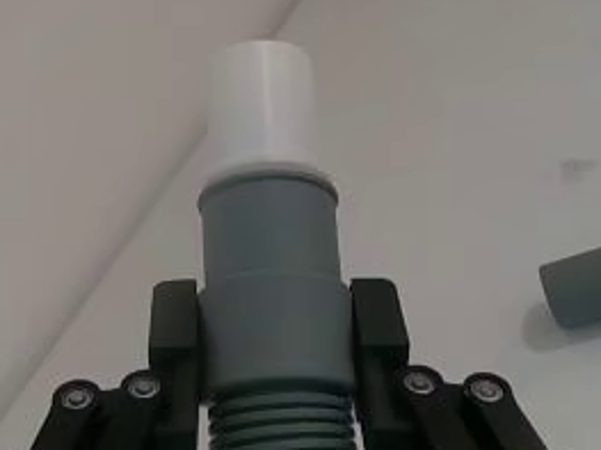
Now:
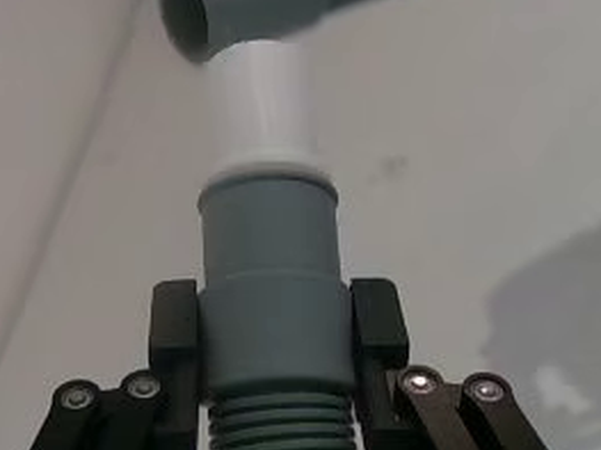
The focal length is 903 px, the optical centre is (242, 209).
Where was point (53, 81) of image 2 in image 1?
[228, 2]
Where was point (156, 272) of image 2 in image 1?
hidden
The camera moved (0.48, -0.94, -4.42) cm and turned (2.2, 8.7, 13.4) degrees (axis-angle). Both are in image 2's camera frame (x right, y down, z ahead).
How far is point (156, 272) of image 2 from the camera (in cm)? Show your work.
Match in image 1: hidden, so can't triangulate
Depth ~ 52.9 cm
